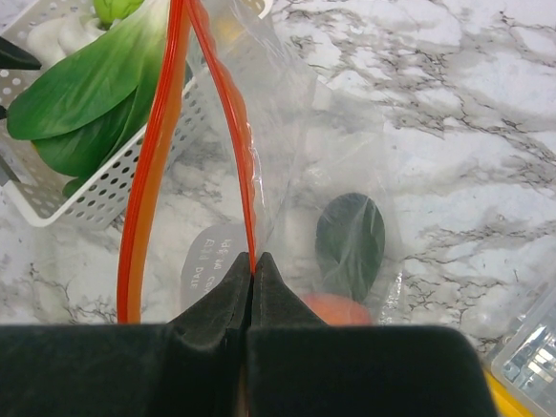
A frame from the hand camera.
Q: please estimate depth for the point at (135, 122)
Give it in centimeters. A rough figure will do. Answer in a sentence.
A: The distance between the lens and the point at (135, 122) is 32 cm.
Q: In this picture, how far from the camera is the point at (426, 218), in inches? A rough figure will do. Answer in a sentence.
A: The distance from the camera to the point at (426, 218) is 14 in.
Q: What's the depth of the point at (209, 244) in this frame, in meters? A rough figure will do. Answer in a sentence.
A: The z-distance from the camera to the point at (209, 244) is 0.38 m.
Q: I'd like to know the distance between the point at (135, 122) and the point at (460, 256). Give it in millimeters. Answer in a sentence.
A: Measured in 3D, the distance from the point at (135, 122) to the point at (460, 256) is 310 mm.
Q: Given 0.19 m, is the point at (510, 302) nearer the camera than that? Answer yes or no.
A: No.
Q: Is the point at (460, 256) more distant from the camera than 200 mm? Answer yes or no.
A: Yes.
